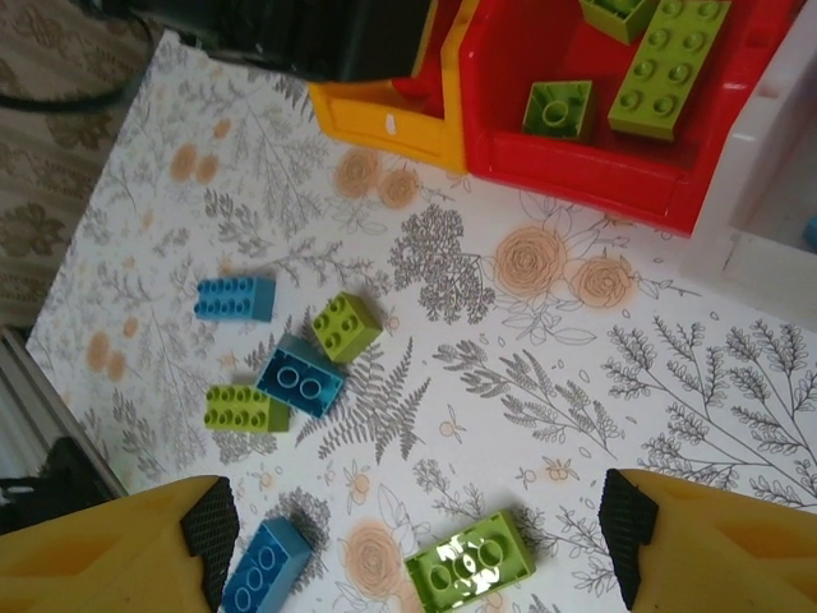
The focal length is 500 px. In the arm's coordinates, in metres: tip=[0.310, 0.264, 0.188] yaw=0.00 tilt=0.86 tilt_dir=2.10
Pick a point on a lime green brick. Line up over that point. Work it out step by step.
Lime green brick: pixel (470, 562)
Spot straight below the gripper: (599, 462)
Error right in the picture: about -0.067 m
Error up in the picture: about -0.048 m
Picture right, in the arm's axes = (cos(yaw), sin(yaw)) = (cos(0.00), sin(0.00)) = (1.000, 0.000)
Picture up, in the arm's axes = (-sin(yaw), cos(yaw)) = (0.000, 1.000)
Move = error right * picture right + error up * picture up = -0.067 * (1.000, 0.000) + (-0.048) * (0.000, 1.000) = (-0.067, -0.048) m
Goal = tip + move = (0.310, 0.264) + (-0.067, -0.048) = (0.243, 0.216) m
Distance to move = sqrt((-0.067)^2 + (-0.048)^2) = 0.082 m
Lined up to begin with (within 0.02 m)? 0.082 >= 0.02, so no
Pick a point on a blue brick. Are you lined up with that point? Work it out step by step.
Blue brick: pixel (264, 566)
Spot straight below the gripper: (599, 462)
Error right in the picture: about -0.198 m
Error up in the picture: about -0.060 m
Picture right, in the arm's axes = (cos(yaw), sin(yaw)) = (cos(0.00), sin(0.00)) = (1.000, 0.000)
Picture up, in the arm's axes = (-sin(yaw), cos(yaw)) = (0.000, 1.000)
Move = error right * picture right + error up * picture up = -0.198 * (1.000, 0.000) + (-0.060) * (0.000, 1.000) = (-0.198, -0.060) m
Goal = tip + move = (0.310, 0.264) + (-0.198, -0.060) = (0.112, 0.204) m
Distance to move = sqrt((-0.198)^2 + (-0.060)^2) = 0.207 m
Lined up (within 0.02 m)? 0.207 >= 0.02, so no
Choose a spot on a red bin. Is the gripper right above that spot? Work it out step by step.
Red bin: pixel (575, 166)
Spot straight below the gripper: (599, 462)
Error right in the picture: about 0.012 m (measured parallel to the ground, though from here the point appears left of the landing spot)
Error up in the picture: about 0.132 m
Picture right, in the arm's axes = (cos(yaw), sin(yaw)) = (cos(0.00), sin(0.00)) = (1.000, 0.000)
Picture up, in the arm's axes = (-sin(yaw), cos(yaw)) = (0.000, 1.000)
Move = error right * picture right + error up * picture up = 0.012 * (1.000, 0.000) + 0.132 * (0.000, 1.000) = (0.012, 0.132) m
Goal = tip + move = (0.310, 0.264) + (0.012, 0.132) = (0.322, 0.396) m
Distance to move = sqrt(0.012^2 + 0.132^2) = 0.133 m
Lined up (within 0.02 m)? 0.133 >= 0.02, so no
